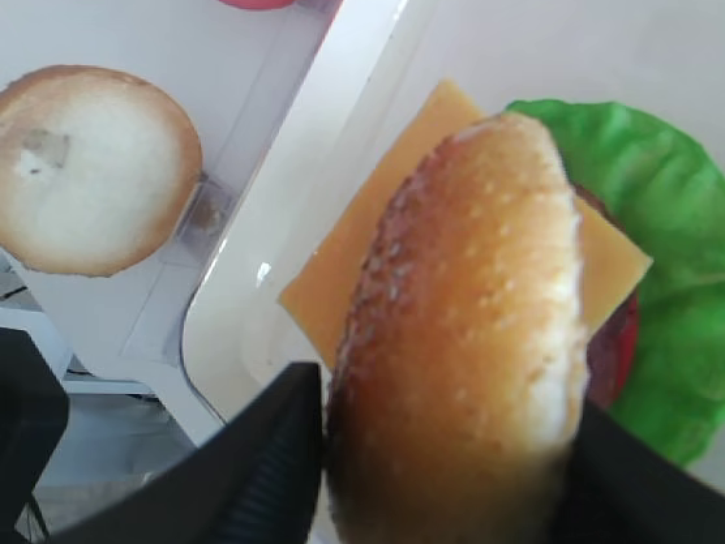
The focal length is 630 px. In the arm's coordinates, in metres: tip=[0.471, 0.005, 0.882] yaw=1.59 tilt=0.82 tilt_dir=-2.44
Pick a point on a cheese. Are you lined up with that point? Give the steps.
Cheese: pixel (317, 299)
Going straight down, the gripper lands at: (418, 404)
Offset right in the image ≈ -0.067 m
Offset up in the image ≈ 0.034 m
Image right, in the arm's axes = (cos(yaw), sin(yaw)) = (cos(1.59), sin(1.59)) = (-0.019, 1.000)
Image up, in the arm's axes = (-sin(yaw), cos(yaw)) = (-1.000, -0.019)
Move = offset right × image right + offset up × image up = -0.067 × (-0.019, 1.000) + 0.034 × (-1.000, -0.019) = (-0.033, -0.068) m
Target = tip + move = (0.471, 0.005) + (-0.033, -0.068) = (0.438, -0.063) m
Length of the move = √((-0.033)² + (-0.068)²) = 0.076 m
Lined up (within 0.02 m)? 0.076 ≥ 0.02, so no
